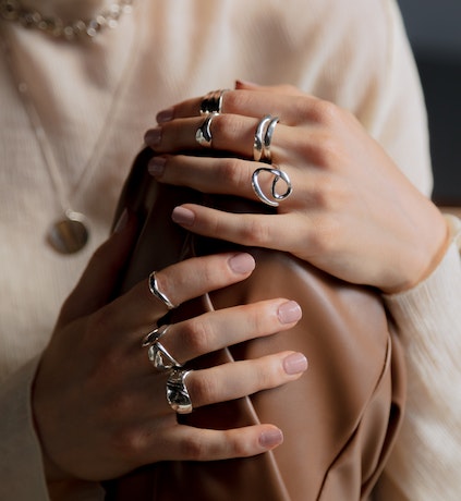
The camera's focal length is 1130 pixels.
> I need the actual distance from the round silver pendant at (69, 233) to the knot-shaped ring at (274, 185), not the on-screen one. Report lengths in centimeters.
Roughly 18.1 centimetres.
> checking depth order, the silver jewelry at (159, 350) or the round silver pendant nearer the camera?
The silver jewelry.
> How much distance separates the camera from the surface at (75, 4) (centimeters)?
Roughly 63.7 centimetres.
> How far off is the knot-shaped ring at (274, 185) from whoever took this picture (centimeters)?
Roughly 51.3 centimetres.
